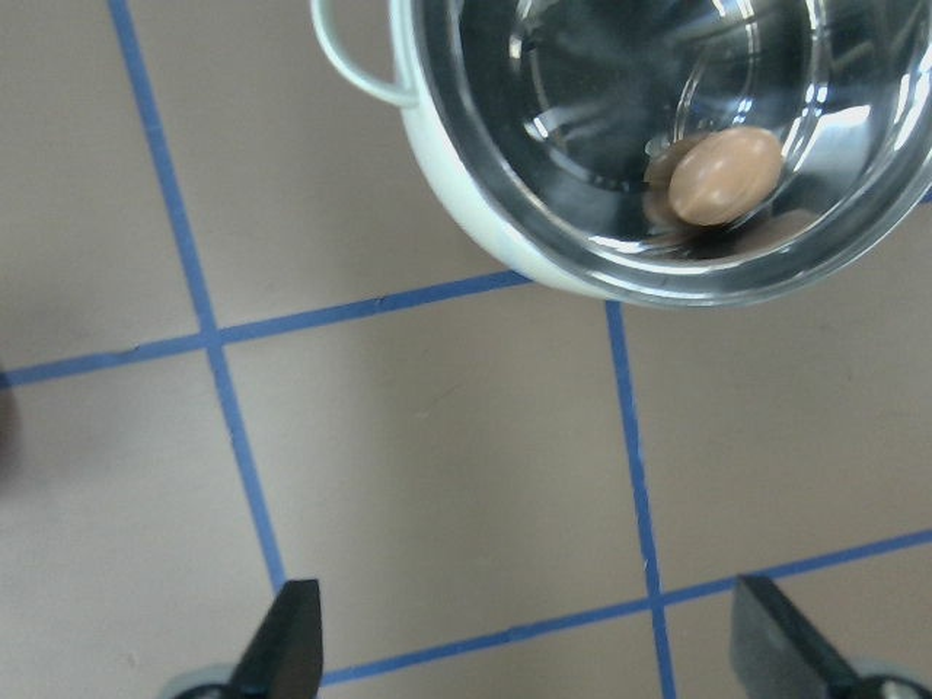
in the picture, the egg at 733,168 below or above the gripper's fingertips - above
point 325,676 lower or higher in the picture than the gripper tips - lower
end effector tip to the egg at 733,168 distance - 250 millimeters
